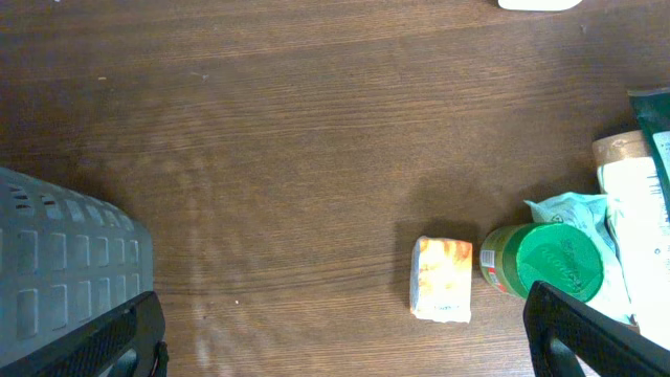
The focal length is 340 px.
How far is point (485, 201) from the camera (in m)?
0.357
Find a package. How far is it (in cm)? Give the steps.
Position in the image: (441, 279)
Edges: (440, 322), (442, 239)
Size in pixels = √((442 - 440)² + (322 - 239)²) = 83 px
Real size ≈ 7.6 cm
Distance = focal length · real size / size in pixels = 340 · 7.6 / 83 = 31.1 cm
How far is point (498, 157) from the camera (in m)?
0.364
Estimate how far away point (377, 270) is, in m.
0.351
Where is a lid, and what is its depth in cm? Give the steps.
Position in the image: (559, 261)
Edges: (516, 262), (602, 262)
Size in pixels = 602 - 516 = 86 px
Real size ≈ 6.5 cm
Distance = focal length · real size / size in pixels = 340 · 6.5 / 86 = 25.7 cm
